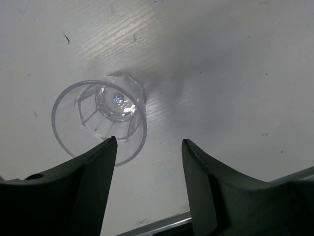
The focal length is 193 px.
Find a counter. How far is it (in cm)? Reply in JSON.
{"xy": [220, 73], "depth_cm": 23.7}
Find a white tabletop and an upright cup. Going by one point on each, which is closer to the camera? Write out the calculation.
White tabletop: at (235, 73), depth: about 23.6 cm
Upright cup: at (99, 118), depth: about 26.5 cm
Depths: 23.6 < 26.5
Closer: white tabletop
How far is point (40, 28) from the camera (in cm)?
22.2
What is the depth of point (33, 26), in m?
0.222
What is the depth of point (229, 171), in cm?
8.4
